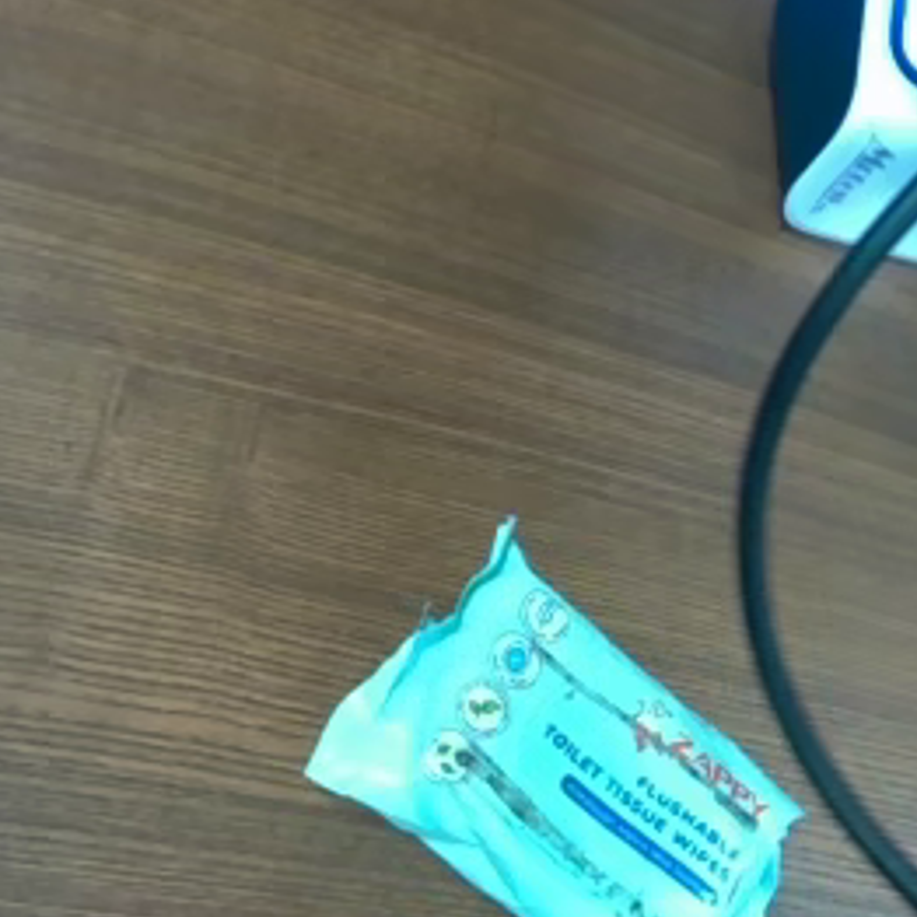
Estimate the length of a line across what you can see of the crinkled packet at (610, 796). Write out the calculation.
Real span ≈ 6.8 cm
Edge pixels: (509, 907), (689, 711)
Apparent span = √((689 - 509)² + (907 - 711)²) = 266 px
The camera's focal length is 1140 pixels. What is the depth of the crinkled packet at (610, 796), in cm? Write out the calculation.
Distance from the camera = focal length × real span / apparent span = 1140 × 6.8 / 266 = 29.1 cm
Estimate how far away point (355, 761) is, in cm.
27.4
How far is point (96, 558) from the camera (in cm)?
28.3
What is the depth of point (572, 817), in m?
0.281
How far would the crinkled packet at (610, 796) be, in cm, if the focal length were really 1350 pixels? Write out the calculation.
Distance from the camera = focal length × real span / apparent span = 1350 × 6.8 / 266 = 34.5 cm
